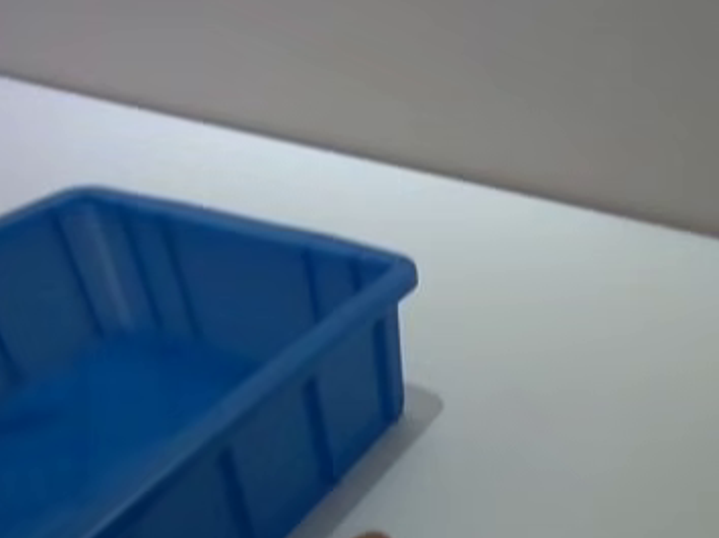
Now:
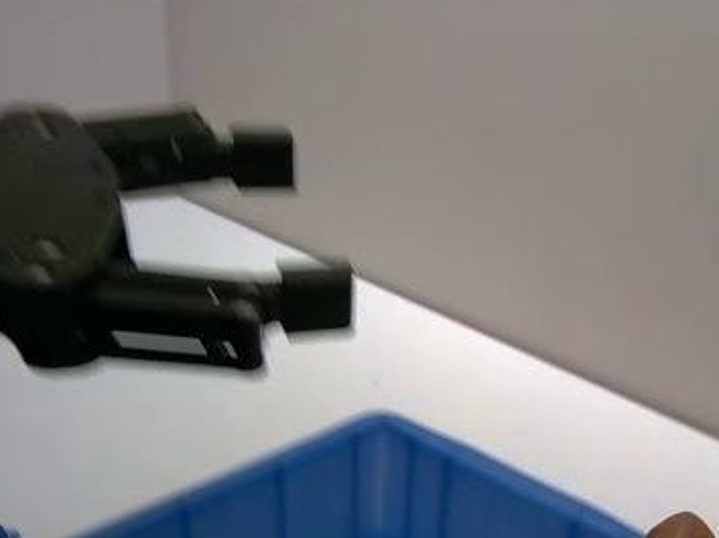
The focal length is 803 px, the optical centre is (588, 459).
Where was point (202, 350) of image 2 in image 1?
out of view
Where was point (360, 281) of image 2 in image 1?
[95, 102]
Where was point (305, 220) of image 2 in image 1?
[10, 41]
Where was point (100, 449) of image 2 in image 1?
out of view
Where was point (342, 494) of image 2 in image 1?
[61, 283]
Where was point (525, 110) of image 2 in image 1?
out of view
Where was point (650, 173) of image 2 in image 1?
out of view
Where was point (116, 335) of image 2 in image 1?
out of view
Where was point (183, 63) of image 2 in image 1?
out of view
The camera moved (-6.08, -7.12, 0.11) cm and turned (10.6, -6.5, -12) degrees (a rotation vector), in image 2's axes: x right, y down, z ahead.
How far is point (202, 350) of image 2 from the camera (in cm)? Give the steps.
Same point in image 1: out of view, so can't triangulate
Depth by eye ~ 19.7 cm
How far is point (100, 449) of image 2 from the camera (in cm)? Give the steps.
Same point in image 1: out of view, so can't triangulate
Depth by eye ~ 45.9 cm
